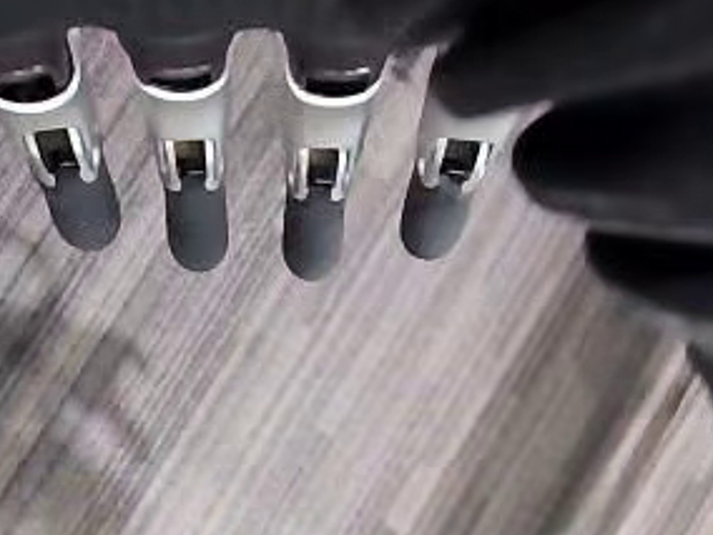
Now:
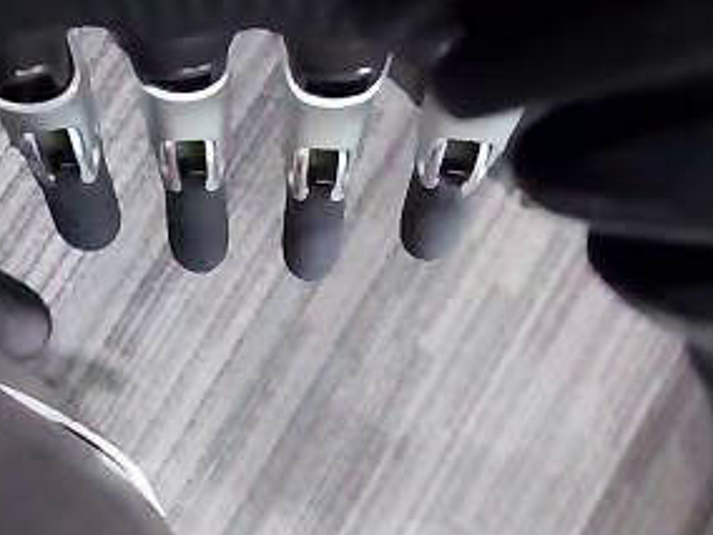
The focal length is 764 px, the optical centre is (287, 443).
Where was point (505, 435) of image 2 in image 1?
[375, 336]
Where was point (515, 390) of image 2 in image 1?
[387, 286]
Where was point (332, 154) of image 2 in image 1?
on the gripper
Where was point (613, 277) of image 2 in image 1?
on the gripper
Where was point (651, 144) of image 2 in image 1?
on the gripper
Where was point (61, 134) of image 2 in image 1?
on the gripper
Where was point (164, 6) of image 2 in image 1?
on the gripper
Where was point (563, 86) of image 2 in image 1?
on the gripper
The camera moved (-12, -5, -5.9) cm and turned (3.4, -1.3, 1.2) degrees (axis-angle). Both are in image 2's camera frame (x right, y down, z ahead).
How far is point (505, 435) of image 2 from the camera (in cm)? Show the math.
Same point in image 1: (375, 336)
Lens distortion: small
Without the rotation = (375, 336) rotated by (-3.4, 1.3, -1.2) degrees = (390, 380)
Shift in x = 390 - 505 = -115 px
Pixels from centre = 390 - 287 = 103 px
Depth = (focal length * move right - pixels from centre * move ahead) / shift = (764 * (-12) - 103 * (-5.9)) / (-115) = (-9168 - (-607.7)) / (-115) = -8560.3 / (-115) = 74.4 cm
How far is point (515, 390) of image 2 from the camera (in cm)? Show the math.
Same point in image 1: (387, 286)
Lens distortion: small
Without the rotation = (387, 286) rotated by (-3.4, 1.3, -1.2) degrees = (401, 330)
Shift in x = 401 - 515 = -114 px
Pixels from centre = 401 - 287 = 114 px
Depth = (focal length * move right - pixels from centre * move ahead) / shift = (764 * (-12) - 114 * (-5.9)) / (-114) = (-9168 - (-672.6)) / (-114) = -8495.4 / (-114) = 74.5 cm
